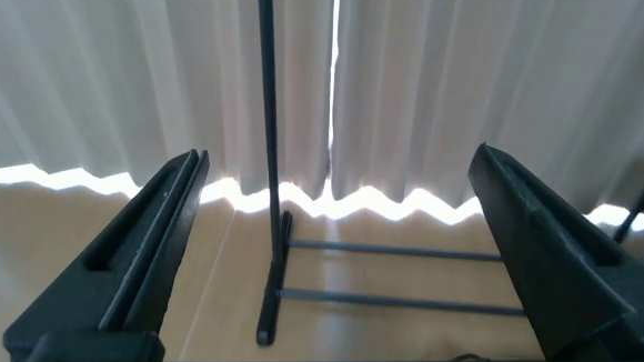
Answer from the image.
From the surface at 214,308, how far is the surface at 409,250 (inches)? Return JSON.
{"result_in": 18.3}

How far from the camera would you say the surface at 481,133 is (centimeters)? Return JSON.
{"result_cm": 87.4}

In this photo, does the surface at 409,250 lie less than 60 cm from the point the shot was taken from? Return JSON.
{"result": false}

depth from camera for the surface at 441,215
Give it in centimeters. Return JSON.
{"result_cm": 99.0}

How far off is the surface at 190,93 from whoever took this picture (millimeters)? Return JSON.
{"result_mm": 879}

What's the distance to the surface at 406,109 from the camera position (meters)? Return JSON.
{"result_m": 0.859}

